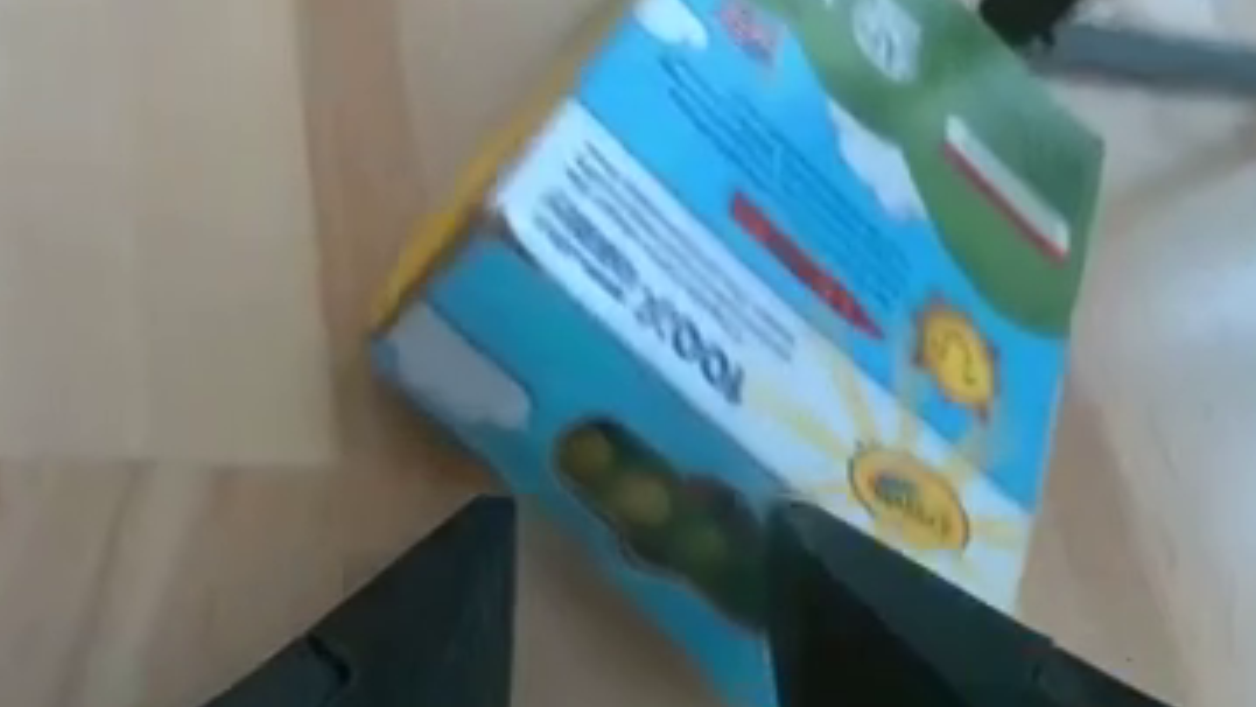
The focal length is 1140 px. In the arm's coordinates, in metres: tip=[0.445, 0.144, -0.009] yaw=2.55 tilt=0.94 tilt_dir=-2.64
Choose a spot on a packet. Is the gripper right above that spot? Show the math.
Packet: pixel (743, 306)
Spot straight below the gripper: (667, 539)
Offset right in the picture ≈ -0.001 m
Offset up in the picture ≈ 0.020 m
Picture right, in the arm's axes = (cos(yaw), sin(yaw)) = (cos(2.55), sin(2.55)) = (-0.830, 0.558)
Picture up, in the arm's axes = (-sin(yaw), cos(yaw)) = (-0.558, -0.830)
Move = offset right * picture right + offset up * picture up = -0.001 * (-0.830, 0.558) + 0.020 * (-0.558, -0.830) = (-0.010, -0.017) m
New position = tip + move = (0.445, 0.144) + (-0.010, -0.017) = (0.435, 0.127) m
Length of the move = sqrt((-0.010)^2 + (-0.017)^2) = 0.01972 m
Lined up (within 0.02 m)? 0.01972 < 0.02, so yes
